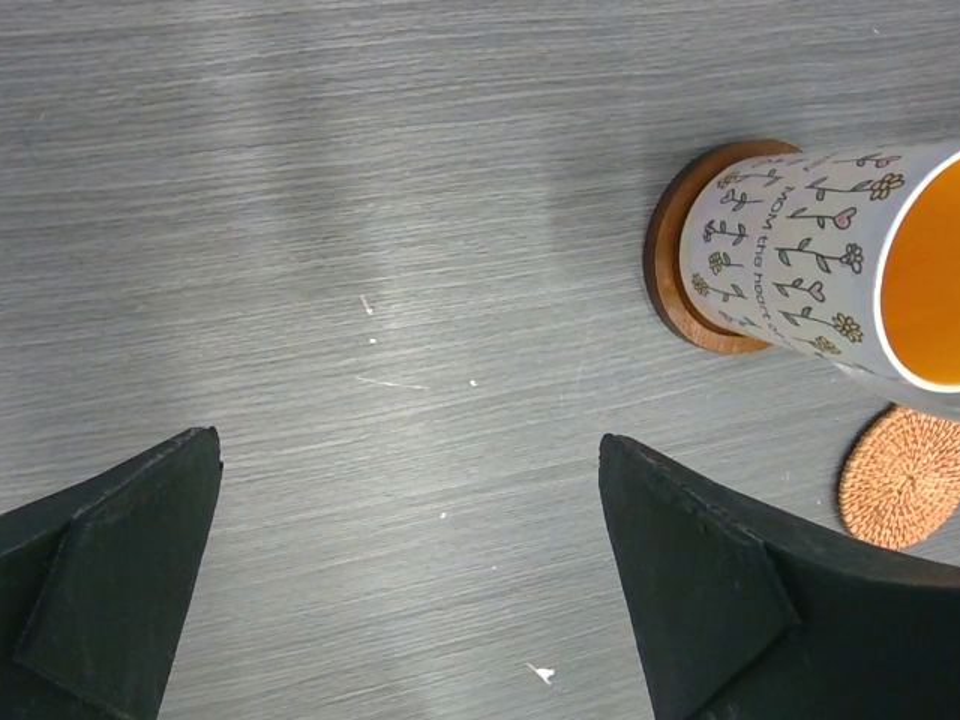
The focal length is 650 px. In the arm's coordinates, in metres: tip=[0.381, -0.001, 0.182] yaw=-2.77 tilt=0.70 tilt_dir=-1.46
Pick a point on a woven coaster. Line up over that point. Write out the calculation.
Woven coaster: pixel (911, 464)
Spot straight below the gripper: (338, 333)
Error right in the picture ≈ 0.348 m
Error up in the picture ≈ -0.092 m
Picture right, in the arm's axes = (cos(yaw), sin(yaw)) = (cos(-2.77), sin(-2.77)) = (-0.932, -0.363)
Picture up, in the arm's axes = (-sin(yaw), cos(yaw)) = (0.363, -0.932)
Move = error right · picture right + error up · picture up = 0.348 · (-0.932, -0.363) + (-0.092) · (0.363, -0.932) = (-0.358, -0.041) m
New position = tip + move = (0.381, -0.001) + (-0.358, -0.041) = (0.023, -0.042) m
Length of the move = √((-0.358)² + (-0.041)²) = 0.360 m
Lined up before the move (within 0.02 m)? 0.360 ≥ 0.02, so no
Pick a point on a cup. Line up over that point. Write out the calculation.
Cup: pixel (866, 255)
Spot straight below the gripper: (338, 333)
Error right in the picture ≈ 0.164 m
Error up in the picture ≈ 0.040 m
Picture right, in the arm's axes = (cos(yaw), sin(yaw)) = (cos(-2.77), sin(-2.77)) = (-0.932, -0.363)
Picture up, in the arm's axes = (-sin(yaw), cos(yaw)) = (0.363, -0.932)
Move = error right · picture right + error up · picture up = 0.164 · (-0.932, -0.363) + 0.040 · (0.363, -0.932) = (-0.138, -0.097) m
New position = tip + move = (0.381, -0.001) + (-0.138, -0.097) = (0.243, -0.098) m
Length of the move = √((-0.138)² + (-0.097)²) = 0.169 m
Lined up before the move (within 0.02 m)? 0.169 ≥ 0.02, so no
